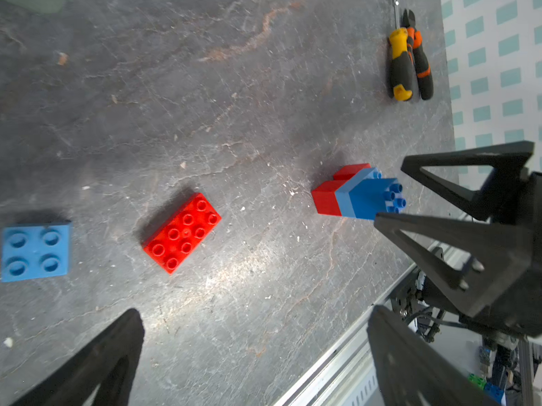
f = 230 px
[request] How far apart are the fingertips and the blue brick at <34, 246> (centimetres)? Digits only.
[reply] 15.2
